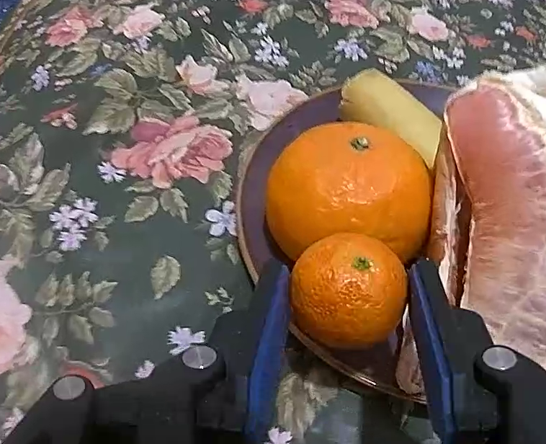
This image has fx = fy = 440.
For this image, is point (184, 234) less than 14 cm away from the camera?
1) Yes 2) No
2
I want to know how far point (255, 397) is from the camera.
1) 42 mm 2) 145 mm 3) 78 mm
3
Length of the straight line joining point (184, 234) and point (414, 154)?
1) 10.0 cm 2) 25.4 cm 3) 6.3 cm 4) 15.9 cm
1
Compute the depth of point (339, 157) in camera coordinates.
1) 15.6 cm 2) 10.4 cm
1
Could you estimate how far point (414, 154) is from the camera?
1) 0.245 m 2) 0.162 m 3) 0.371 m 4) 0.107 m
2
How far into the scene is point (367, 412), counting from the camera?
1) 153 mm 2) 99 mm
1
